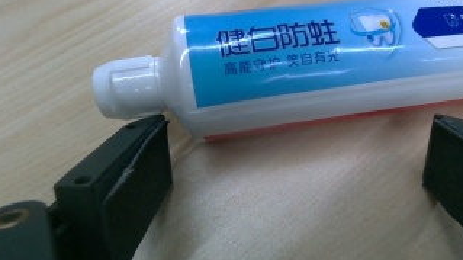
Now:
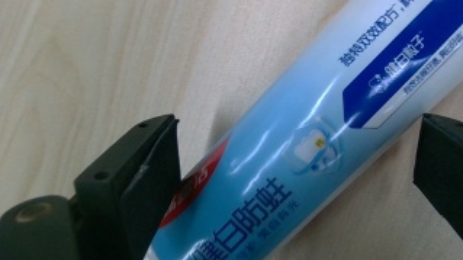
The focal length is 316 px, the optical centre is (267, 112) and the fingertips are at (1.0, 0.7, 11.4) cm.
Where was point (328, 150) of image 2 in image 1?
[389, 34]
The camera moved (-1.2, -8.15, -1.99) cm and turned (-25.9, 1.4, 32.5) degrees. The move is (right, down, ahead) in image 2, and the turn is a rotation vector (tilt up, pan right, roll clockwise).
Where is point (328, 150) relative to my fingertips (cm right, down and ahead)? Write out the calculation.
Same point in image 1: (389, 34)
Lens distortion: small
Without the rotation = (389, 34) rotated by (25.9, -1.4, -32.5) degrees = (290, -218)
Shift in y = -218 - 150 = -368 px
Pixels from centre = -218 - 112 = -330 px
Depth = (focal length · move down - pixels from centre · move ahead) / shift = (316 · (-8.15) - (-330) · (-1.99)) / (-368) = (-2575.4 - 656.7) / (-368) = -3232.1 / (-368) = 8.8 cm
Right of the camera = (x - centre x) · depth / focal length = (328 - 267) · 8.8 / 316 = 1.7 cm
Down from the camera = (y - centre y) · depth / focal length = (150 - 112) · 8.8 / 316 = 1.1 cm
Offset = (right, down, depth) - fingertips = (1.7, 1.1, 8.8) - (1.0, 0.7, 11.4) = (0.7, 0.4, -2.6) cm
Would the fingertips close on that exact spot? maybe
